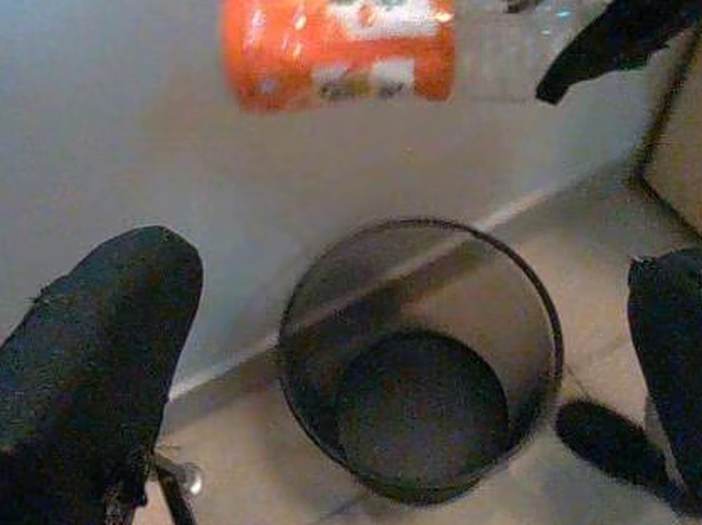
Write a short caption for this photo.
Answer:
An orange-labelled bottle above an empty dark bin.
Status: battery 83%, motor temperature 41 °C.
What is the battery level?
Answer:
The battery is at 83%.
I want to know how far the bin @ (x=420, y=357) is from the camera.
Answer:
85.8 centimetres.
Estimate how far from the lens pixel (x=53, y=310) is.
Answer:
7.4 centimetres.
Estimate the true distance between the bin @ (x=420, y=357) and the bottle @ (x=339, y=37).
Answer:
60.4 centimetres.
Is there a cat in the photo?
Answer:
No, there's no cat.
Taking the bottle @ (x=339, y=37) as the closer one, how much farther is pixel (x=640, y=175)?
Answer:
66.2 centimetres.
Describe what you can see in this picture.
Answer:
A clear bottle with an orange label is above an empty, dark, see-through bin on a tiled floor beside a pale wall, with dark shapes at the sides.
